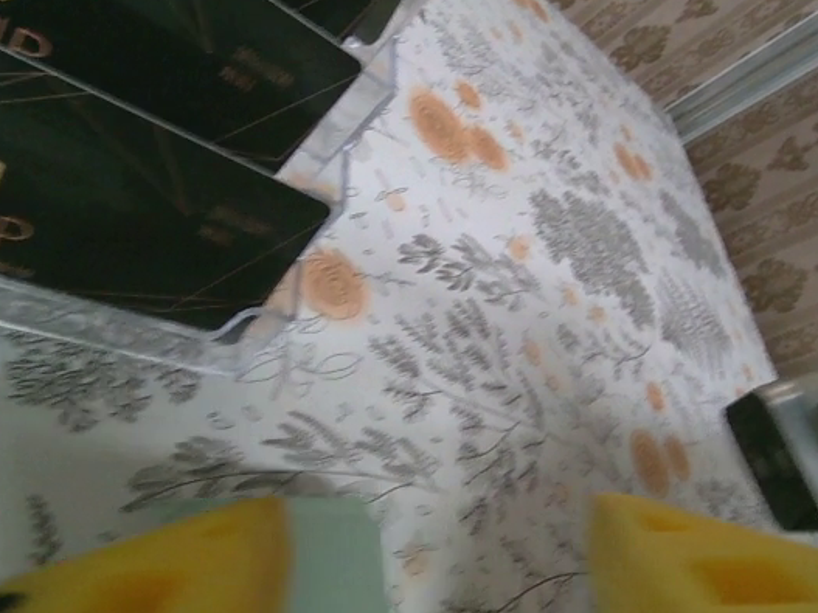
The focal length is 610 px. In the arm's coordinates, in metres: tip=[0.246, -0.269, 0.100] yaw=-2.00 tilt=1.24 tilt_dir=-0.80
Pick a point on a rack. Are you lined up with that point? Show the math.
Rack: pixel (67, 334)
Going straight down, the gripper lands at: (182, 596)
Offset right in the image ≈ -0.044 m
Offset up in the image ≈ 0.053 m
Image right, in the arm's axes = (cos(yaw), sin(yaw)) = (cos(-2.00), sin(-2.00)) = (-0.416, -0.909)
Image up, in the arm's axes = (-sin(yaw), cos(yaw)) = (0.909, -0.416)
Move = offset right × image right + offset up × image up = -0.044 × (-0.416, -0.909) + 0.053 × (0.909, -0.416) = (0.066, 0.018) m
New position = tip + move = (0.246, -0.269) + (0.066, 0.018) = (0.312, -0.251) m
Length of the move = √(0.066² + 0.018²) = 0.068 m
Lined up (within 0.02 m)? 0.068 ≥ 0.02, so no
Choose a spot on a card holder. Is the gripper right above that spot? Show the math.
Card holder: pixel (334, 579)
Going straight down, the gripper lands at: (182, 596)
Offset right in the image ≈ 0.025 m
Offset up in the image ≈ 0.004 m
Image right, in the arm's axes = (cos(yaw), sin(yaw)) = (cos(-2.00), sin(-2.00)) = (-0.416, -0.909)
Image up, in the arm's axes = (-sin(yaw), cos(yaw)) = (0.909, -0.416)
Move = offset right × image right + offset up × image up = 0.025 × (-0.416, -0.909) + 0.004 × (0.909, -0.416) = (-0.007, -0.024) m
New position = tip + move = (0.246, -0.269) + (-0.007, -0.024) = (0.239, -0.293) m
Length of the move = √((-0.007)² + (-0.024)²) = 0.025 m
Lined up (within 0.02 m)? 0.025 ≥ 0.02, so no
